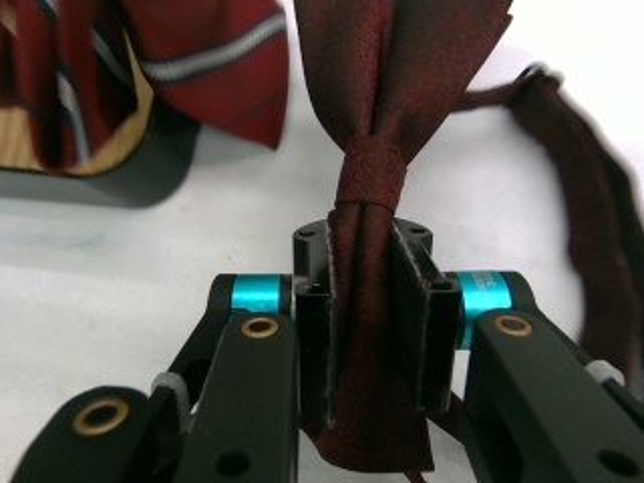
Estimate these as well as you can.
**Question:** Find the tray. Give the pixel, then the depth in centimetres. Answer "none" if you can't see it.
**Answer:** (129, 168), 12.5 cm

**Question:** From the camera, how far is the spot at (41, 176), in centimetres? Digits only.
**Answer:** 12.7

